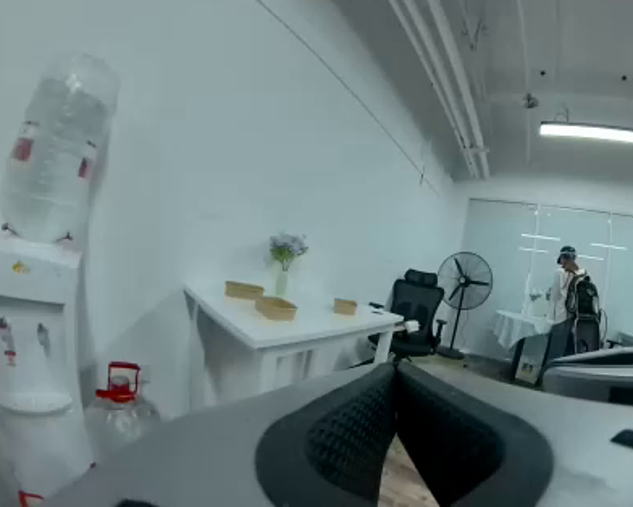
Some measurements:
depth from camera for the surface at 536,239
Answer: Maybe 8.6 feet.
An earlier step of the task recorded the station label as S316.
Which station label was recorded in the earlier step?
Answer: The recorded station label was S316.
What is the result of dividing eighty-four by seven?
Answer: Eighty-four divided by seven is twelve.
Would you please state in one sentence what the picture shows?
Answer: The picture shows a bright indoor room, seen from behind a dark gripper, with a water dispenser, a white table, an office chair, a fan and a person wearing a backpack.
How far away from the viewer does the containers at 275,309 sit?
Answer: 2.9 feet, roughly.
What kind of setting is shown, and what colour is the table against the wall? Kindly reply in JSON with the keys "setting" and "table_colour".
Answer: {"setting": "indoor room", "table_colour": "white"}
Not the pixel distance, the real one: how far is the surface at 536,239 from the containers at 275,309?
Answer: Around 12.5 feet, point to point.
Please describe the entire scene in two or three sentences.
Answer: The photo shows a white-walled room with a water dispenser on the left and a white table holding tan containers and a vase of flowers. A black office chair and a standing fan are near the far corner, and a person wearing a backpack stands on the right. The dark jaws of a gripper are visible at the bottom of the view.
